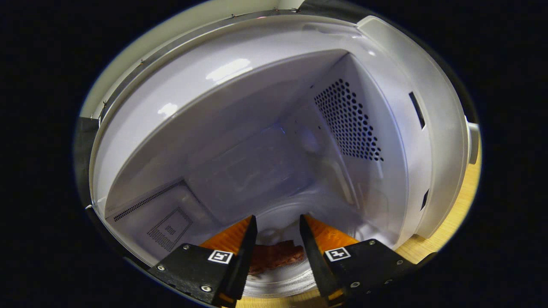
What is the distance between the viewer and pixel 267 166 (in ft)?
0.826

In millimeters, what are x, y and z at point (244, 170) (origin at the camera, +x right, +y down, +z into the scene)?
(-54, 36, 248)

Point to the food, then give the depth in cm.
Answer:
(276, 256), 11.9 cm

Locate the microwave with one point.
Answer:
(274,141)

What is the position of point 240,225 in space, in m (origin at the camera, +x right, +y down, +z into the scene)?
(-0.031, 0.074, 0.107)

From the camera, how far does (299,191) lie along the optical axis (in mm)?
280

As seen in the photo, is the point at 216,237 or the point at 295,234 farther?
the point at 295,234

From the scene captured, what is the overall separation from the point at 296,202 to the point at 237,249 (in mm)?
201

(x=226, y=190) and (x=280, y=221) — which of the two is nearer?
(x=280, y=221)

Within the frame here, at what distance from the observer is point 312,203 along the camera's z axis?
224 mm

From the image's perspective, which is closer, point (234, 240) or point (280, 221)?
point (234, 240)

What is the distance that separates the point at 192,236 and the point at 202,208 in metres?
0.082

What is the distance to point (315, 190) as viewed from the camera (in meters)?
0.249

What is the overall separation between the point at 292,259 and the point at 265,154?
19.2cm

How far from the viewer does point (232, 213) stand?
0.917 ft

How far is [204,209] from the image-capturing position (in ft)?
0.853

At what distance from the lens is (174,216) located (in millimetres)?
191

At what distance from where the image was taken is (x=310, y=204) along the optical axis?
225 millimetres

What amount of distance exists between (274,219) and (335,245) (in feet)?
0.609
